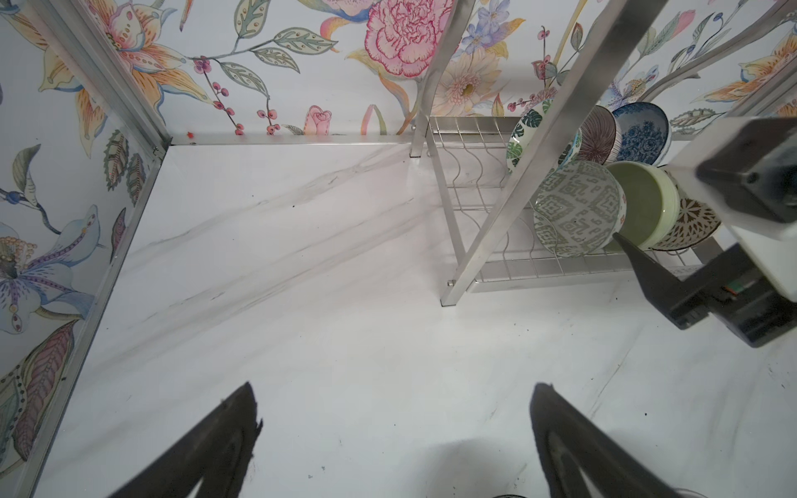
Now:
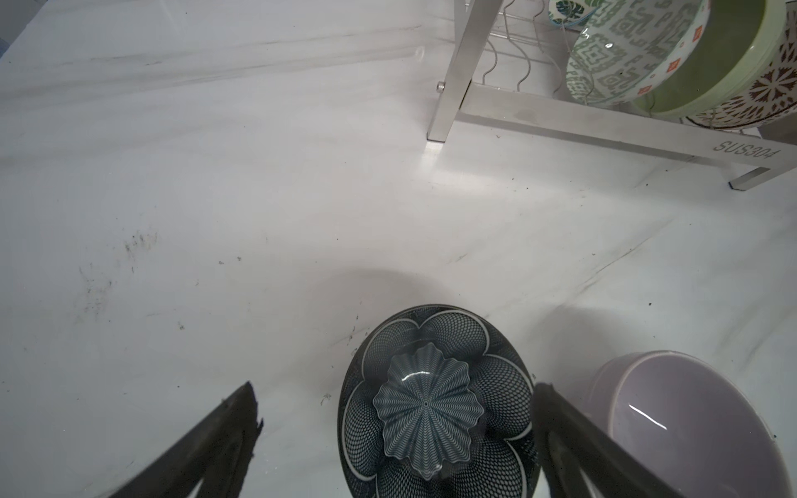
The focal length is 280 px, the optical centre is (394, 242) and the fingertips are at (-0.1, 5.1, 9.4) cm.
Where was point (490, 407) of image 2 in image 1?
out of view
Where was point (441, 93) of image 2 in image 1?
[451, 286]
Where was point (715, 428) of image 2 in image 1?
out of view
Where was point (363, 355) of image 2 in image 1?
out of view
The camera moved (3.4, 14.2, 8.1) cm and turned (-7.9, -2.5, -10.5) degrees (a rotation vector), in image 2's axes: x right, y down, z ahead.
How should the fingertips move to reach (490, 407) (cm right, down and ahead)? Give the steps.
In image 1: out of view, so can't triangulate
Depth by eye ≈ 18.6 cm
Right of the camera ≈ 6.4 cm
Down from the camera ≈ 10.3 cm
Offset = (right, down, depth) - fingertips = (6.4, 10.3, 18.6) - (-0.1, 5.1, 9.4) = (6.5, 5.2, 9.2) cm
Between the fingers? no
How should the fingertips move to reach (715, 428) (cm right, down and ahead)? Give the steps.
In image 1: out of view, so can't triangulate
Depth by eye ≈ 18.9 cm
Right of the camera ≈ 21.7 cm
Down from the camera ≈ 11.7 cm
Offset = (right, down, depth) - fingertips = (21.7, 11.7, 18.9) - (-0.1, 5.1, 9.4) = (21.8, 6.6, 9.5) cm
Between the fingers? no
